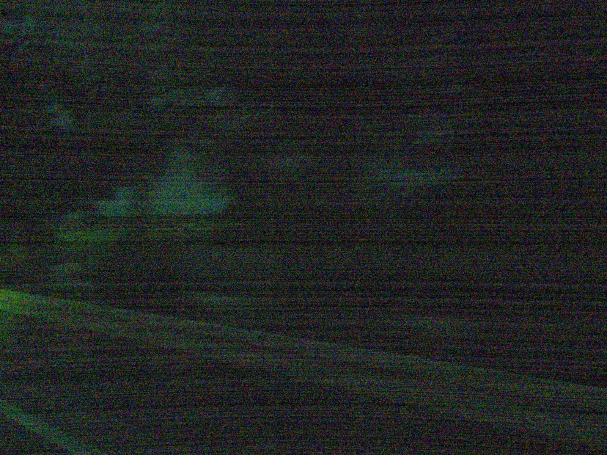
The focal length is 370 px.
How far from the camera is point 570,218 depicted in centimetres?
374

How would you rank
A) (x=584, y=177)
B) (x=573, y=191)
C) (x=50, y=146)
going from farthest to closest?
(x=50, y=146), (x=573, y=191), (x=584, y=177)

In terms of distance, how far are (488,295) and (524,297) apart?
0.41 metres

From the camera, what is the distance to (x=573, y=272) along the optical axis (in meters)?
3.72

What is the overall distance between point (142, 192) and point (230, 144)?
2.77m

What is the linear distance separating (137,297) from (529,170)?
23.5 feet

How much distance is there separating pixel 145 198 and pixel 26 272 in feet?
18.4

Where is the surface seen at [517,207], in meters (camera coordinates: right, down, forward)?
(2.34, -0.21, 4.13)

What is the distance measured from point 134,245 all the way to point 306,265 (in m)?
4.77

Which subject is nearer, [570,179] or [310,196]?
[570,179]

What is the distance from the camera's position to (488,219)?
13.9ft

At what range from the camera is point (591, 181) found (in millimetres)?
3583

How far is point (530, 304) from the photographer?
4105 mm

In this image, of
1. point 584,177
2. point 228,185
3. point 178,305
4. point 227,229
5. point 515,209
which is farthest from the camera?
point 227,229

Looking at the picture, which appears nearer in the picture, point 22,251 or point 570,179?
point 570,179

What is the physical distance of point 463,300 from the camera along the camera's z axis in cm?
459

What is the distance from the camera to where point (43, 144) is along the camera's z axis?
33.1 feet

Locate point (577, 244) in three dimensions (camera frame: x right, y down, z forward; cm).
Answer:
(268, 16, 369)

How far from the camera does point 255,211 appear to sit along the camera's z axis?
20.9ft

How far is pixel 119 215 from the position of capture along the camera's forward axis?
832 cm

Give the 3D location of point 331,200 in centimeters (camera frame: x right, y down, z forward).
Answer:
(39, -36, 529)

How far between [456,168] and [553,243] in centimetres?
154
